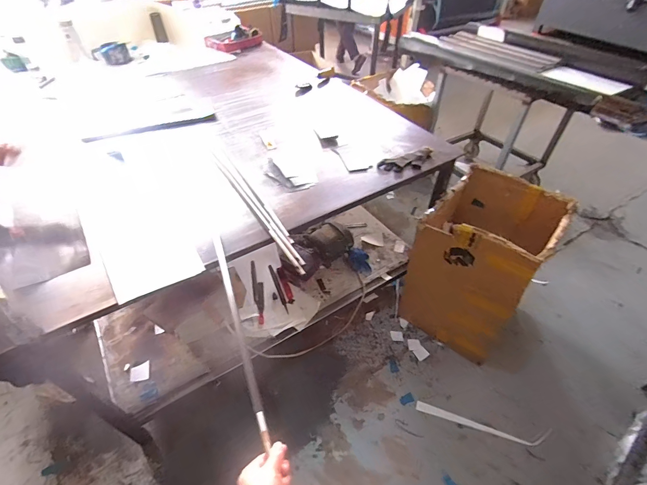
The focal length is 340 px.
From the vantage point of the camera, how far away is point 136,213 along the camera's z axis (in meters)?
1.076

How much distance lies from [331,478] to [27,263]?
116.9cm

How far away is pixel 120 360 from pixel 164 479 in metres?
0.465

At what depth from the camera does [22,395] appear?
4.417 ft

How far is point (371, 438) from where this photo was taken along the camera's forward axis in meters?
1.299

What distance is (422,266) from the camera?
1.477 m

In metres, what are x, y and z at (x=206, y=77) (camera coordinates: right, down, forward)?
(-0.732, -1.027, 2.123)

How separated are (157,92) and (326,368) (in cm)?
183.3

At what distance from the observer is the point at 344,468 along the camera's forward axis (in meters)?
1.221

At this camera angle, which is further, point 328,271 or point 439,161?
point 328,271

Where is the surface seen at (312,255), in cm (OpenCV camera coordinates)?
(-5.5, 6.3, 165.0)

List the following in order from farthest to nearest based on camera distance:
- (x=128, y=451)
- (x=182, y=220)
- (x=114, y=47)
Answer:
(x=114, y=47) > (x=128, y=451) > (x=182, y=220)

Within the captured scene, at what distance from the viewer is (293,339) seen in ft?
4.950

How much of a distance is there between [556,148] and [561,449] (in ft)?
6.473

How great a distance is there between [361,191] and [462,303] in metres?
0.699

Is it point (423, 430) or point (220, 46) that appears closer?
point (423, 430)

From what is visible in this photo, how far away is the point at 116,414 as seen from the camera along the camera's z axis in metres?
1.073

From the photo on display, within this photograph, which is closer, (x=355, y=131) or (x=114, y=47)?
(x=355, y=131)

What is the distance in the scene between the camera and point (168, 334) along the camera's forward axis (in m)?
1.319

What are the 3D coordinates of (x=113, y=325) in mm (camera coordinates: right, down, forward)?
(-881, 349, 1403)

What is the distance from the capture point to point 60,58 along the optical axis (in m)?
1.956

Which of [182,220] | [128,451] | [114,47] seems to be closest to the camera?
[182,220]

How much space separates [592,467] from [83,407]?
1.971 m
